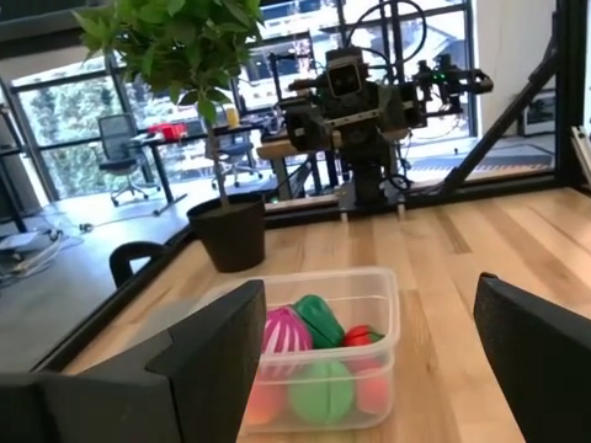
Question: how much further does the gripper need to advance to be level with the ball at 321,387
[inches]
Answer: 4.9 inches.

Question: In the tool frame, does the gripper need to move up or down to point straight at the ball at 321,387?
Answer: The gripper should go down.

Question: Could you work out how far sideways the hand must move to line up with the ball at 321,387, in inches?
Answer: Something like 0.6 inches to the left.

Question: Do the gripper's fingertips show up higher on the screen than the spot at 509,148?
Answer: No.

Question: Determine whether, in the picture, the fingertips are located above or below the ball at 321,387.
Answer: In the picture, the fingertips are above the ball at 321,387.

